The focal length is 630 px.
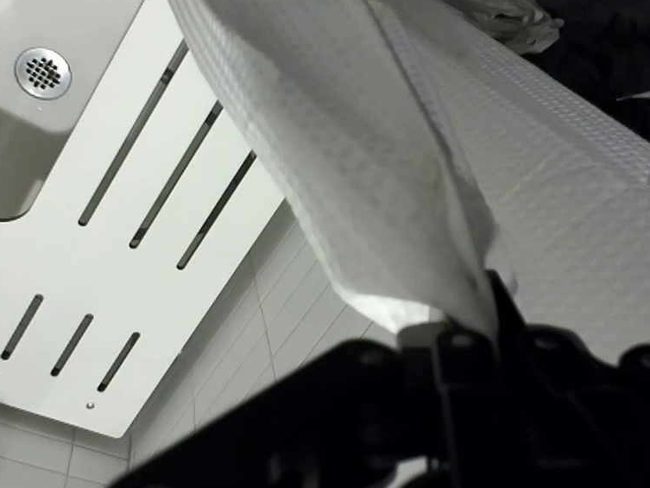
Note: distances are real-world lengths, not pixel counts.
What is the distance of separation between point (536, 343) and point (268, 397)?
5.5 cm

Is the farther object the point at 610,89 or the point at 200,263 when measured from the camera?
the point at 610,89

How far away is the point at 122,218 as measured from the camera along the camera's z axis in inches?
42.40

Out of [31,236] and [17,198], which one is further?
[17,198]

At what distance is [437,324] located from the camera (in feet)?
0.457

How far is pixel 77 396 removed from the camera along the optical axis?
1223mm

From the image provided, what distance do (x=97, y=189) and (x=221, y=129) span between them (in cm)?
22.4

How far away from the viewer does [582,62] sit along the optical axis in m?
1.573

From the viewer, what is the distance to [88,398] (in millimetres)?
1230

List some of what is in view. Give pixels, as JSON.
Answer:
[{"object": "curtain", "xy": [354, 140]}]

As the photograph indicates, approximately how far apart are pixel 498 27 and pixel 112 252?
0.875 metres

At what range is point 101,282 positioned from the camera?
44.25 inches

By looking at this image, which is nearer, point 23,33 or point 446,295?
point 446,295

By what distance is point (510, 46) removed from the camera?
4.048 feet

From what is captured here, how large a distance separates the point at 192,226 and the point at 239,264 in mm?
128

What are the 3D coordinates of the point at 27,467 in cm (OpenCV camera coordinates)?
(-52.6, 39.7, 115.0)

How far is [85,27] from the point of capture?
1.385 metres

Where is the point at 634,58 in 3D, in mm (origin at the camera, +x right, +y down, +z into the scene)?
(784, -471, 1571)
